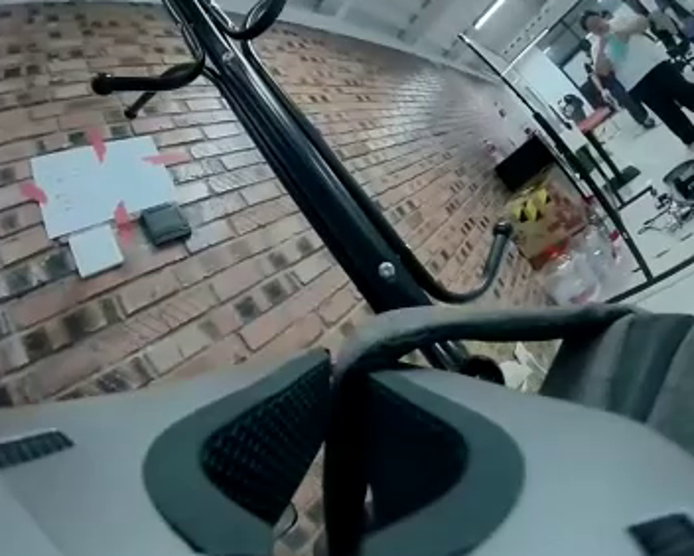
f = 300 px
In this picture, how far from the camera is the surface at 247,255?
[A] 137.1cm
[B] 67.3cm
B
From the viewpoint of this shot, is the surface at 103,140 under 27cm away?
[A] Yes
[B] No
B
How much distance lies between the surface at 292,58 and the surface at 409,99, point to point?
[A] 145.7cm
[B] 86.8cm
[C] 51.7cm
B
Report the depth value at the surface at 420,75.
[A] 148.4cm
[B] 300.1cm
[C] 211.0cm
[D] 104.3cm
C
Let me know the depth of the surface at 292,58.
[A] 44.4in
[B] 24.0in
A
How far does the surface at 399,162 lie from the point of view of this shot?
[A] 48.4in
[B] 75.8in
A
